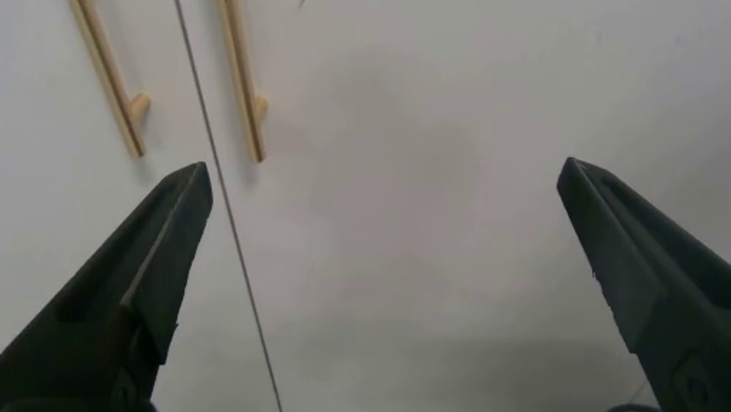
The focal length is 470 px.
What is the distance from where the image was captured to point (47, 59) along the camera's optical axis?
27.6 cm

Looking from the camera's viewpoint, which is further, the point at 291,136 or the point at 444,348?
the point at 444,348

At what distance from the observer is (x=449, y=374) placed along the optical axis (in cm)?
52.8

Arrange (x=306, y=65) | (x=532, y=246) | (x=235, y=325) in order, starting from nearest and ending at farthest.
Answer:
1. (x=306, y=65)
2. (x=532, y=246)
3. (x=235, y=325)

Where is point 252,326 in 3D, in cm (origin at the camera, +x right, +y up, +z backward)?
(-11.6, -12.4, -47.6)

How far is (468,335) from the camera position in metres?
0.471

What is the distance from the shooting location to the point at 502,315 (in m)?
0.445

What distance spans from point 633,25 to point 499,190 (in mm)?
132

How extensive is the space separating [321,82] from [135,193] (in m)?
0.178

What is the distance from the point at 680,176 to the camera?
0.324 metres

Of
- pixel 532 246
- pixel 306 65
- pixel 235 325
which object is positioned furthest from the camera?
pixel 235 325

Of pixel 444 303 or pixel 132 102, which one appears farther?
pixel 444 303

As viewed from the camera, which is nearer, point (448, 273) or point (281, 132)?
point (281, 132)

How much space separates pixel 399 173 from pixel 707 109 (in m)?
0.197

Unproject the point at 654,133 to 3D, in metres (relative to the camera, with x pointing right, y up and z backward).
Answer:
(0.188, 0.047, -0.301)

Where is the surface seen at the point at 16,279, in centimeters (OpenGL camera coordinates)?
(-33.4, -7.1, -43.1)

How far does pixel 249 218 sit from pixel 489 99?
0.201 metres

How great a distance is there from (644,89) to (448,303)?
24.2 cm

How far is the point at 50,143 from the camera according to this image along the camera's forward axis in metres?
0.320

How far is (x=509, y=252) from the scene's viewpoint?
38.3 centimetres

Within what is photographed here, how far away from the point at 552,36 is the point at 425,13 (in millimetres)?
73

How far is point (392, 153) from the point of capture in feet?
1.044

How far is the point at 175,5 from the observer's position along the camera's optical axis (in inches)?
9.96
